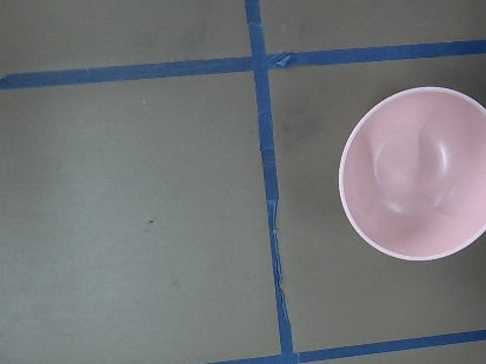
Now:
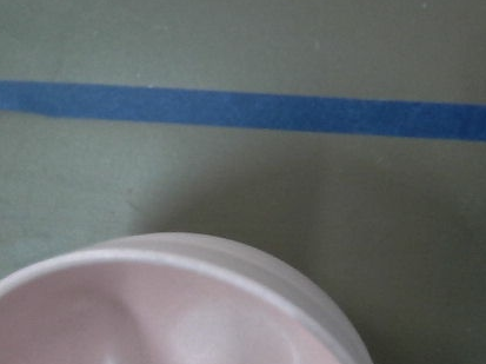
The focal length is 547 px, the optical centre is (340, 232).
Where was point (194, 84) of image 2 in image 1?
[380, 44]
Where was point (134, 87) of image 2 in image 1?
[357, 48]
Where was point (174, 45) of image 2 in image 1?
[373, 30]
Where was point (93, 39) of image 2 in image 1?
[341, 31]
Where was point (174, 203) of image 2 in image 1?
[371, 95]
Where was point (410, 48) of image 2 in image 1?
[459, 21]
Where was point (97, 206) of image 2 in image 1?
[338, 102]
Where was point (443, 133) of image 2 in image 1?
[473, 52]
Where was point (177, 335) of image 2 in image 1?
[376, 153]
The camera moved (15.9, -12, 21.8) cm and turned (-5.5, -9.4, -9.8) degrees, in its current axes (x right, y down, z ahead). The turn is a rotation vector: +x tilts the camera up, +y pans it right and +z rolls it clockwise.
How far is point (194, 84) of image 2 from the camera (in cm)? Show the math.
Match in image 1: (380, 44)
Lens distortion: small
Corrected for the turn = (380, 44) rotated by (5.5, 9.4, 9.8) degrees = (514, -5)
Disparity in x = 514 - 194 = 320 px
Pixels from centre = 514 - 340 = 174 px
Depth = (focal length * move right - pixels from centre * move ahead) / disparity = (547 * 15.9 - 174 * 21.8) / 320 = (8697.3 - 3793.2) / 320 = 4904.1 / 320 = 15.3 cm
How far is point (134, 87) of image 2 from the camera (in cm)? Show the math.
Match in image 1: (357, 48)
Lens distortion: small
Corrected for the turn = (357, 48) rotated by (5.5, 9.4, 9.8) degrees = (488, -4)
Disparity in x = 488 - 134 = 354 px
Pixels from centre = 488 - 340 = 148 px
Depth = (focal length * move right - pixels from centre * move ahead) / disparity = (547 * 15.9 - 148 * 21.8) / 354 = (8697.3 - 3226.4) / 354 = 5470.9 / 354 = 15.5 cm
